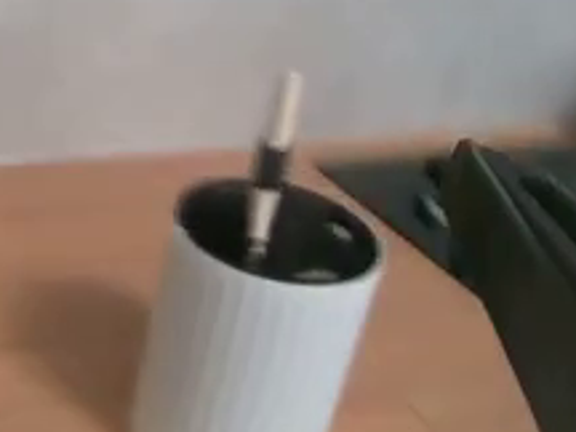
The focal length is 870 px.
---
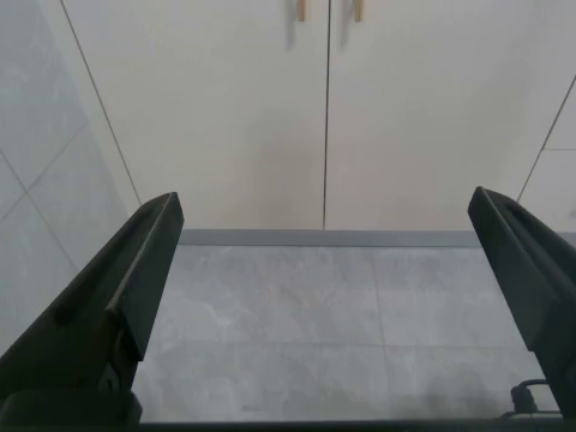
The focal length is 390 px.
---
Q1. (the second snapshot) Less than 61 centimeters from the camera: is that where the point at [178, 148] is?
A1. no

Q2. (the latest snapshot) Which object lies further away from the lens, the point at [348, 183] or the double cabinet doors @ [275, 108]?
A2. the point at [348, 183]

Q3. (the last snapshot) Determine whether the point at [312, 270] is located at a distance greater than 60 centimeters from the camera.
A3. yes

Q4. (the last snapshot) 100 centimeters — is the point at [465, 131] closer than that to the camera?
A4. yes

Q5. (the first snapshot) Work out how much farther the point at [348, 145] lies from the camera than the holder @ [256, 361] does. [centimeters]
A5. approx. 73.4 centimeters

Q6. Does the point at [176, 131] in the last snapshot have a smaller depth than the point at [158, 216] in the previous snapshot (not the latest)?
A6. yes

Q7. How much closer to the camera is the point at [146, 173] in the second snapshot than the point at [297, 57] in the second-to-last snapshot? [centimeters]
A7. 35.6 centimeters

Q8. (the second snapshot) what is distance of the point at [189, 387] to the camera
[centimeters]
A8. approx. 78.8 centimeters

